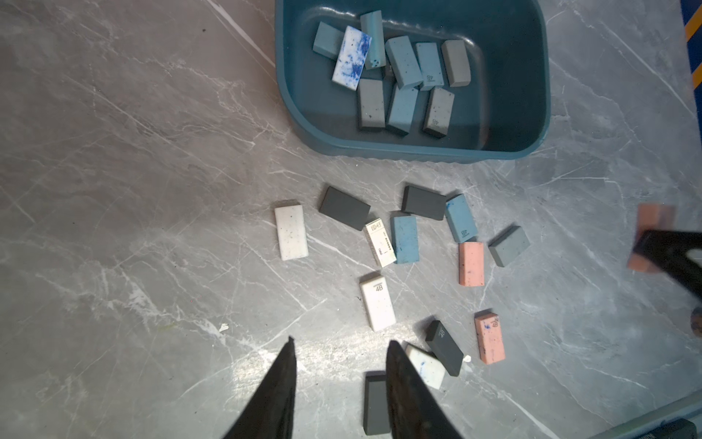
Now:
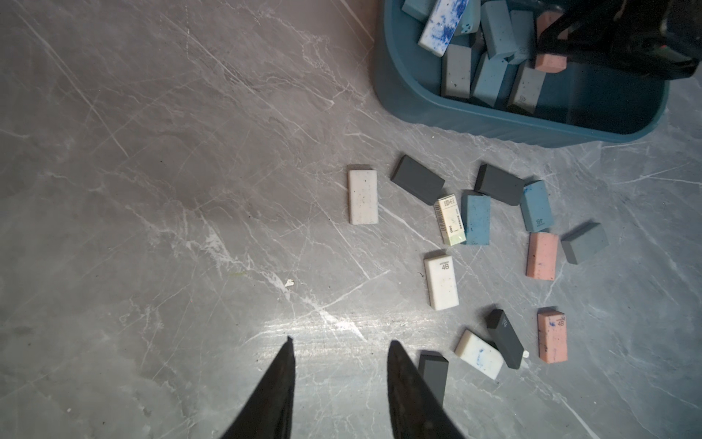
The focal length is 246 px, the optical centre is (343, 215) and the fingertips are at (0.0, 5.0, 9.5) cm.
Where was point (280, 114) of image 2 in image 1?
[199, 160]
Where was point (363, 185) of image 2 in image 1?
[290, 221]
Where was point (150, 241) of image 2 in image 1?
[67, 307]
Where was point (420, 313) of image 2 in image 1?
[361, 336]
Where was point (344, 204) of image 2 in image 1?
[274, 241]
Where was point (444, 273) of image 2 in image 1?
[378, 294]
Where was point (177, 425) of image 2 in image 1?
out of view
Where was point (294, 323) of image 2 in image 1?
[233, 367]
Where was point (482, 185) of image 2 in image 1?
[406, 205]
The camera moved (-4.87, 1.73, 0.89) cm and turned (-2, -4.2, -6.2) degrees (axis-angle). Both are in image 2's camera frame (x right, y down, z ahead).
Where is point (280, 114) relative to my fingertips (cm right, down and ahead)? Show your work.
Match in image 1: (199, 160)
Lens distortion: small
With the camera's turn undone = (199, 160) rotated by (2, 4.2, 6.2) degrees = (228, 139)
Shift in x = 228 - 280 = -52 px
Pixels from centre = 228 - 343 = -115 px
Depth = (focal length * move right - pixels from centre * move ahead) / shift = (246 * (-4.87) - (-115) * 0.89) / (-52) = (-1198.02 - (-102.35)) / (-52) = -1095.67 / (-52) = 21.1 cm
Right of the camera ≈ -5.4 cm
Down from the camera ≈ -8.2 cm
From the fingertips = (right, down, depth) - fingertips = (-5.4, -8.2, 21.1) - (0.0, 5.0, 9.5) = (-5.4, -13.2, 11.6) cm
Is that point where the fingertips would close? no
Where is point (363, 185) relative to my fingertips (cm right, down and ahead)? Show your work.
Match in image 1: (290, 221)
Lens distortion: small
With the camera's turn undone = (290, 221) rotated by (2, 4.2, 6.2) degrees = (309, 208)
Shift in x = 309 - 363 = -54 px
Pixels from centre = 309 - 343 = -34 px
Depth = (focal length * move right - pixels from centre * move ahead) / shift = (246 * (-4.87) - (-34) * 0.89) / (-54) = (-1198.02 - (-30.26)) / (-54) = -1167.76 / (-54) = 21.6 cm
Right of the camera = (x - centre x) * depth / focal length = (363 - 343) * 21.6 / 246 = 1.8 cm
Down from the camera = (y - centre y) * depth / focal length = (185 - 215) * 21.6 / 246 = -2.6 cm
From the fingertips = (right, down, depth) - fingertips = (1.8, -2.6, 21.6) - (0.0, 5.0, 9.5) = (1.8, -7.6, 12.1) cm
Is that point where the fingertips would close? no
